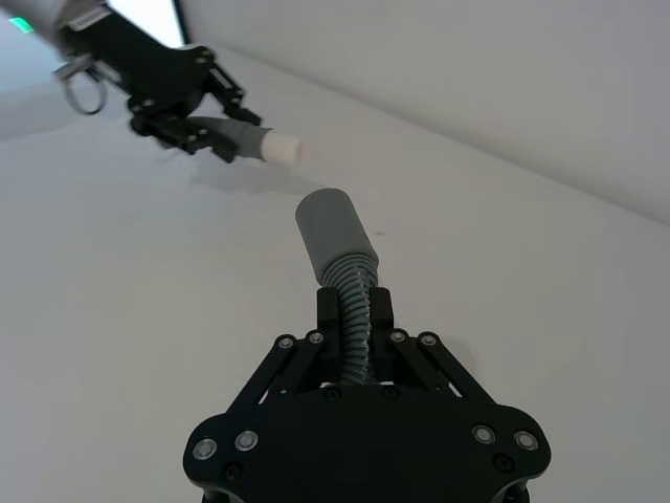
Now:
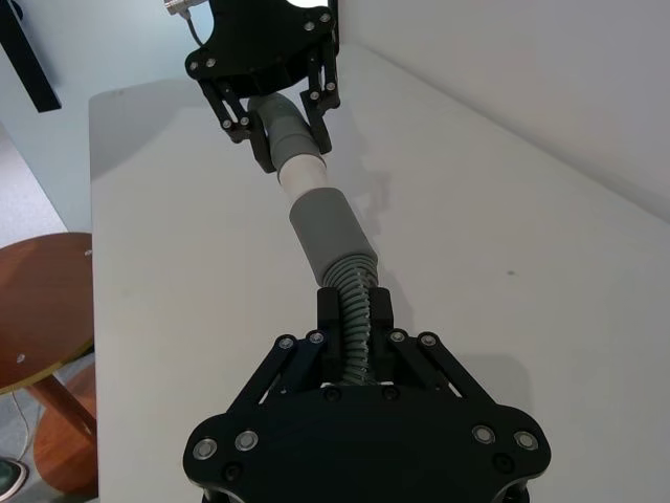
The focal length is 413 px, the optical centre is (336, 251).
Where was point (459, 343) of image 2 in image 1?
hidden
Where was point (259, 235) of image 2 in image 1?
[106, 241]
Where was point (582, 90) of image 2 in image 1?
[417, 55]
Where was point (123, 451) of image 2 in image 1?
out of view
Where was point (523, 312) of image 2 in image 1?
[391, 269]
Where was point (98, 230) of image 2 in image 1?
out of view
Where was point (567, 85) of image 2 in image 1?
[404, 51]
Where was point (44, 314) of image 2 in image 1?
out of view
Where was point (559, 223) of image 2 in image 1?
[416, 181]
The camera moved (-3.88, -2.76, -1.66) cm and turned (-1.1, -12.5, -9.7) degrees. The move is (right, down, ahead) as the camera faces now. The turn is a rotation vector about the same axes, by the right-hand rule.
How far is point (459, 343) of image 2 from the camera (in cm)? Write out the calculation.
In image 1: hidden, so can't triangulate
Estimated depth ~ 31.1 cm
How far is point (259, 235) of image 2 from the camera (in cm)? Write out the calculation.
In image 1: (106, 241)
Lens distortion: small
Corrected for the turn = (106, 241) rotated by (1.1, 12.5, 9.7) degrees = (217, 206)
Disparity in x = 217 - 259 = -42 px
Pixels from centre = 217 - 336 = -119 px
Depth = (focal length * move right - pixels from centre * move ahead) / disparity = (413 * (-3.88) - (-119) * (-1.66)) / (-42) = (-1602.44 - 197.54) / (-42) = -1799.98 / (-42) = 42.9 cm
